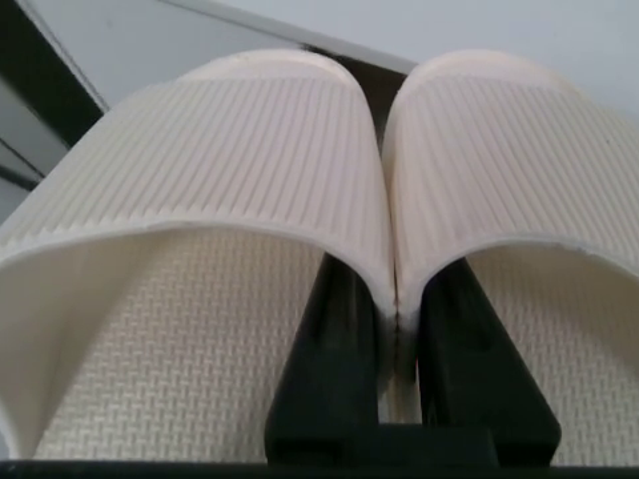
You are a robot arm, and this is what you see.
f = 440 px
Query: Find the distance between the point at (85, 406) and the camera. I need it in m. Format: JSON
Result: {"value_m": 0.147}
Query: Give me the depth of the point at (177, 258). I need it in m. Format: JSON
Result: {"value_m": 0.149}
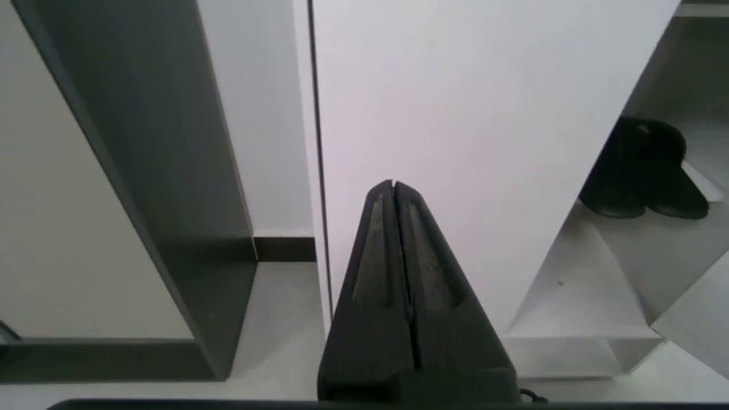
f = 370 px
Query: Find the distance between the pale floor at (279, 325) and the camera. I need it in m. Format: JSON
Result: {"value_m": 0.789}
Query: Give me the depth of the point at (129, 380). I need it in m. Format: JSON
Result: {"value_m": 0.694}
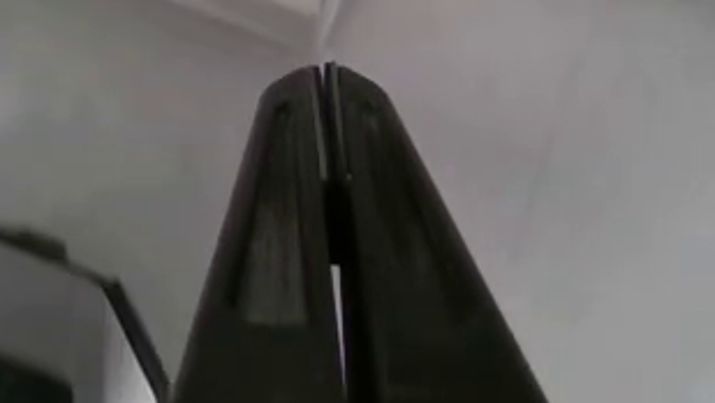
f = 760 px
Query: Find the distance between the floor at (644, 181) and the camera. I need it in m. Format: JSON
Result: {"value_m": 1.016}
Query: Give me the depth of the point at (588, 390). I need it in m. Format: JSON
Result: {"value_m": 1.001}
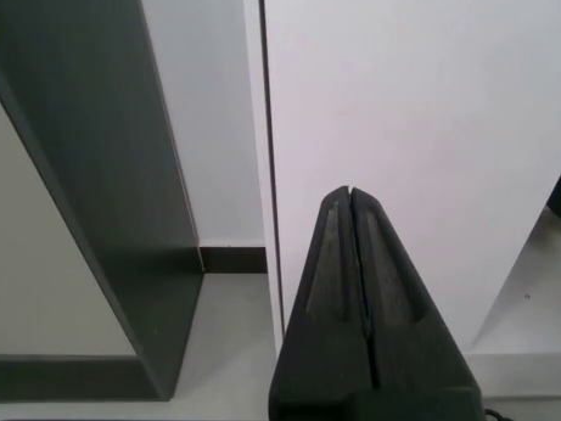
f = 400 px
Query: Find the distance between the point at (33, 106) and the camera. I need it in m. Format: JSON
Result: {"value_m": 0.370}
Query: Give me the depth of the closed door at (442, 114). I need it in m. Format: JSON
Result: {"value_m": 0.321}
